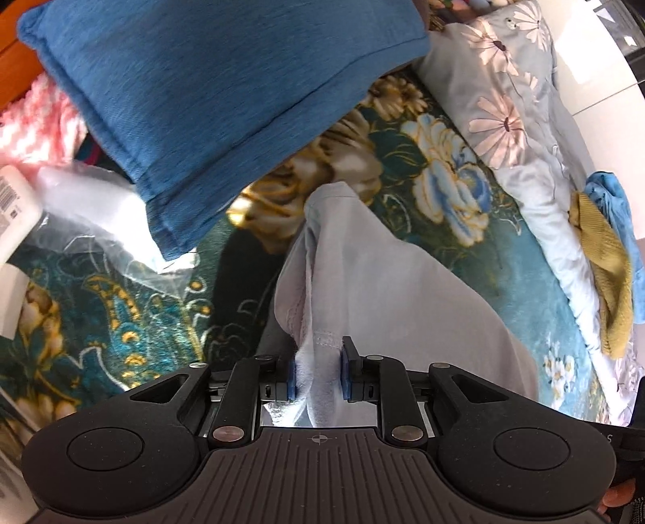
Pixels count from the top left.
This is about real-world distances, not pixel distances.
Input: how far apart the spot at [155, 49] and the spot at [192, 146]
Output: My estimate is 0.059 metres.
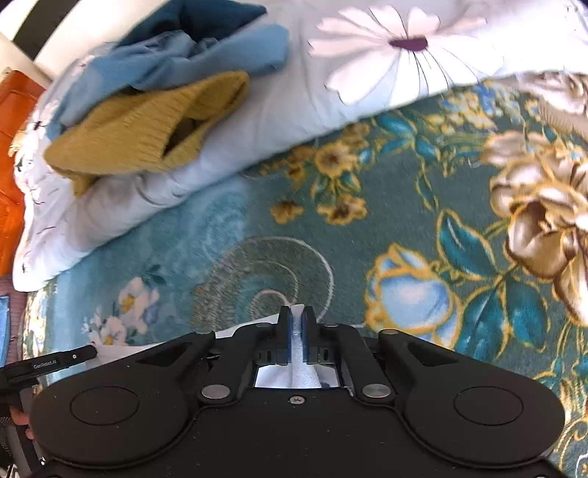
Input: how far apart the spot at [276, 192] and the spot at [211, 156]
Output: My estimate is 0.083 metres.
